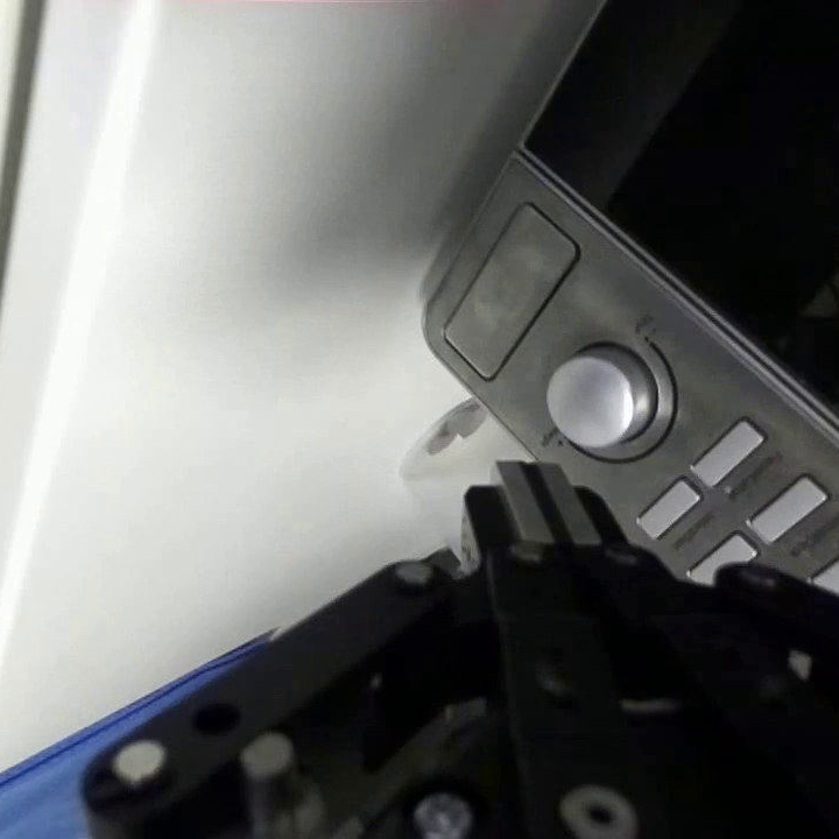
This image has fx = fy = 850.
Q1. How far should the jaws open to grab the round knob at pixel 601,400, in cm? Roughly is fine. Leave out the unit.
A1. 3

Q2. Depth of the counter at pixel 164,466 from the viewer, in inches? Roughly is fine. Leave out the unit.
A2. 13

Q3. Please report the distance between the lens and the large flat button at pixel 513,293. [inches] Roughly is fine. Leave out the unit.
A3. 11

